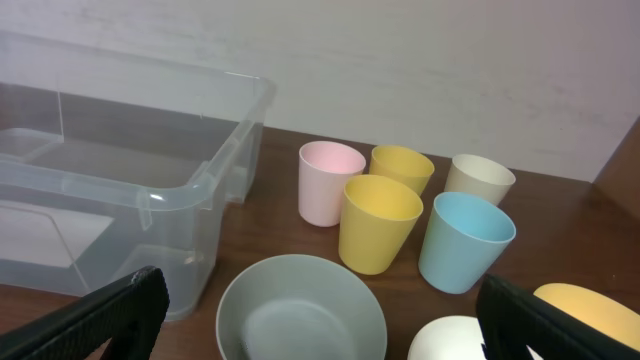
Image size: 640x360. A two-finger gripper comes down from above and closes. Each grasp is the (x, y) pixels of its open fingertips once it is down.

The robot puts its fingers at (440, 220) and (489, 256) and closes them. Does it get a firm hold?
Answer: No

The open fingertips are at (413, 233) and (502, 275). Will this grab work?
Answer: No

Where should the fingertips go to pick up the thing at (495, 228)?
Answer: [[419, 215], [509, 261]]

